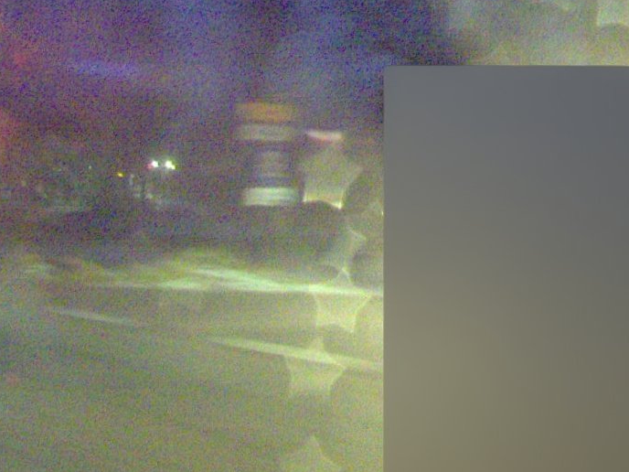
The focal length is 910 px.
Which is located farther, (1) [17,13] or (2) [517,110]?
(1) [17,13]

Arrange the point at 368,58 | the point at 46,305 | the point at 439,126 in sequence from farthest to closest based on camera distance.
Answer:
the point at 439,126 > the point at 368,58 > the point at 46,305

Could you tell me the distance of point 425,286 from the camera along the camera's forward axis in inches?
502

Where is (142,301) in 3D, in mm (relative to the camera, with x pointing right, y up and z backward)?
(-2038, -745, -11259)

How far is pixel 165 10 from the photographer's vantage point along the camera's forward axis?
28.6 meters

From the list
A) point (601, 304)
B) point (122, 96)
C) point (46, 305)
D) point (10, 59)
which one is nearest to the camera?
point (601, 304)

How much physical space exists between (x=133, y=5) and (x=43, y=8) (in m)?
7.08

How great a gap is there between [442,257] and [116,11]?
12.2 m

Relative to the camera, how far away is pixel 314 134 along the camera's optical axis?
14107 millimetres

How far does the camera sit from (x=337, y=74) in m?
22.0

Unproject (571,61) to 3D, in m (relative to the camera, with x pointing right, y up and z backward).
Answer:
(7.17, 4.68, -24.55)

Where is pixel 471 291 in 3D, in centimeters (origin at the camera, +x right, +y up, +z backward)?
(223, -76, -1289)

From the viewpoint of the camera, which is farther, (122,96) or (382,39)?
(122,96)

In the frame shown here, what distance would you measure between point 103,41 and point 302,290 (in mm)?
13386

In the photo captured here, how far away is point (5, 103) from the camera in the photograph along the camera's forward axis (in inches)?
1103

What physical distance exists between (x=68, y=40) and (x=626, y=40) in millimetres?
16890

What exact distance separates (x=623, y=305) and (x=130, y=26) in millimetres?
18658

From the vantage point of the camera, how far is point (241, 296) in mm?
11840

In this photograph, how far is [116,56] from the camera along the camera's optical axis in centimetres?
2337

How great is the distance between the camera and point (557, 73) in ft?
83.2

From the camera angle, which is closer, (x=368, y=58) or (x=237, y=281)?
(x=237, y=281)

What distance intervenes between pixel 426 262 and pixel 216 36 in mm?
9936

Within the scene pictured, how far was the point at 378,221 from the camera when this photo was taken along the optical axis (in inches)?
1919
